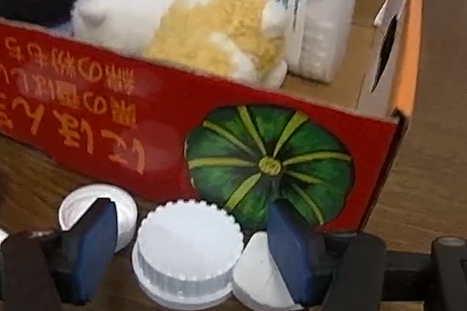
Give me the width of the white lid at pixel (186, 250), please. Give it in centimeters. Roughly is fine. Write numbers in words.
Three centimetres
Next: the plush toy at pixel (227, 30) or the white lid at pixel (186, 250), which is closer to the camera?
The white lid
